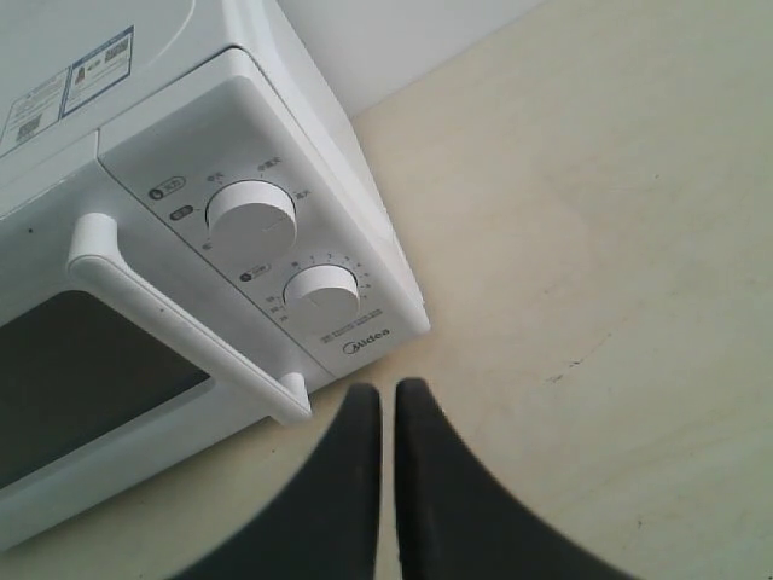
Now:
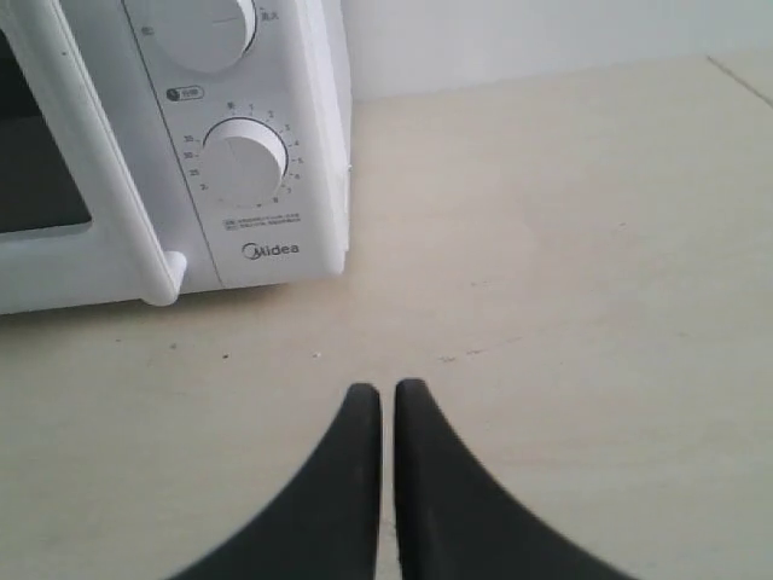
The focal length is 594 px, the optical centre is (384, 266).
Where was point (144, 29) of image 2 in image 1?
[204, 246]
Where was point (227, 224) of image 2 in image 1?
[324, 339]
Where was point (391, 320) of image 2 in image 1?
[489, 354]
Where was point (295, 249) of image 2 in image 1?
[386, 332]
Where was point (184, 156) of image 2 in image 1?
[271, 311]
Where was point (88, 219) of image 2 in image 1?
[208, 376]
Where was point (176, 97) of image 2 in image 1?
[249, 277]
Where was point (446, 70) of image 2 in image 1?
[425, 52]
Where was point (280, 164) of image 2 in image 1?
[354, 291]
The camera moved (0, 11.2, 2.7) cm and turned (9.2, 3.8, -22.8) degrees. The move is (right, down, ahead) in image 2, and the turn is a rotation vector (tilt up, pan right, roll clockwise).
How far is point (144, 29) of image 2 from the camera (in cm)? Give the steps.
In image 1: (204, 246)
Lens distortion: small
Without the rotation = (204, 246) rotated by (-9.2, -3.8, 22.8) degrees = (165, 262)
Parallax in y = 262 - 29 = 233 px
Pixels from centre = 262 - 266 = -4 px
Depth = (focal length * move down - pixels from centre * move ahead) / parallax = (594 * 11.2 - (-4) * 2.7) / 233 = (6652.8 - (-10.8)) / 233 = 6663.6 / 233 = 28.6 cm
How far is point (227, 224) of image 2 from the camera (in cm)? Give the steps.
In image 1: (324, 339)
Lens distortion: small
Without the rotation = (324, 339) rotated by (-9.2, -3.8, 22.8) degrees = (239, 399)
Parallax in y = 399 - 224 = 175 px
Pixels from centre = 399 - 266 = 133 px
Depth = (focal length * move down - pixels from centre * move ahead) / parallax = (594 * 11.2 - 133 * 2.7) / 175 = (6652.8 - 359.1) / 175 = 6293.7 / 175 = 36.0 cm
